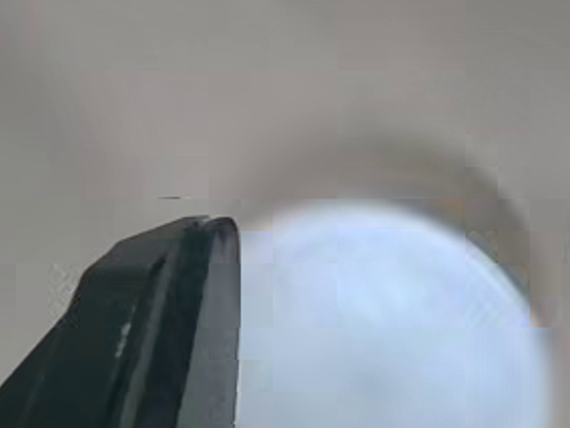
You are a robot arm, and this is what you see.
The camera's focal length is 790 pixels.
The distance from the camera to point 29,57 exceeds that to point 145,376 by seven centimetres.
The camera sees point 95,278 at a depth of eight centimetres.
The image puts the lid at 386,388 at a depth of thirteen centimetres.
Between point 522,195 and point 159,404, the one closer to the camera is point 159,404.
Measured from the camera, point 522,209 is twelve centimetres away.
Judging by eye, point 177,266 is eight centimetres from the camera.
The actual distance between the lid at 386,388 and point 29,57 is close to eight centimetres.
